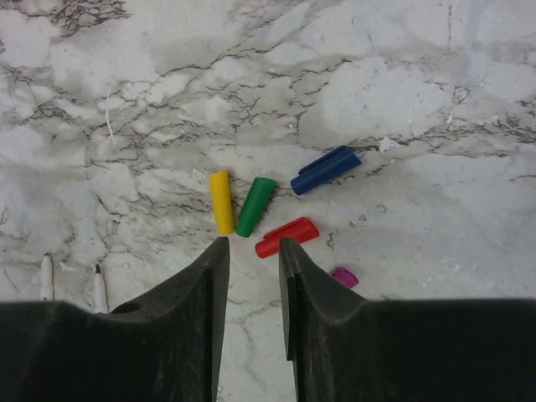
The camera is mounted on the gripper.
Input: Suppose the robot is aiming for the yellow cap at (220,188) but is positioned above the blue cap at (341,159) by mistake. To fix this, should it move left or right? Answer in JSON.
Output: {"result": "left"}
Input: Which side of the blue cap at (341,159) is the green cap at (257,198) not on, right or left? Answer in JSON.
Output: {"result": "right"}
